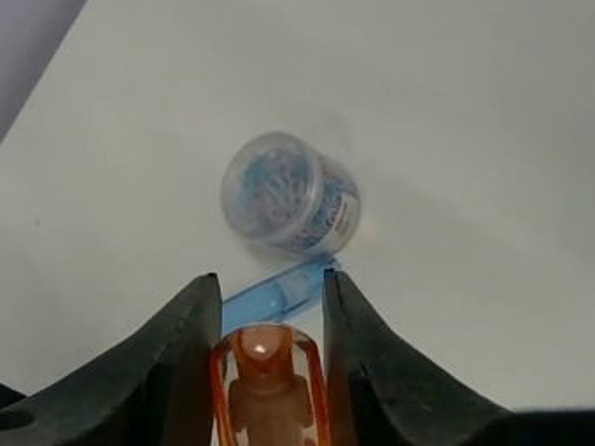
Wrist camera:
Range to the spot at (317, 196)? (in m)

0.343 m

Tell me the distance between the camera and the spot at (265, 306). (in m)

0.385 m

Estimate how far from the lens the spot at (214, 118) is. (in m)

0.457 m

Measure the spot at (244, 128) to the spot at (214, 118), straight line. (in m)

0.028 m

Compared with the spot at (32, 378), is the spot at (443, 147) closer to the camera? (Y/N)

Y

The spot at (244, 128) or the spot at (373, 275): which one is farther away from the camera?

the spot at (244, 128)

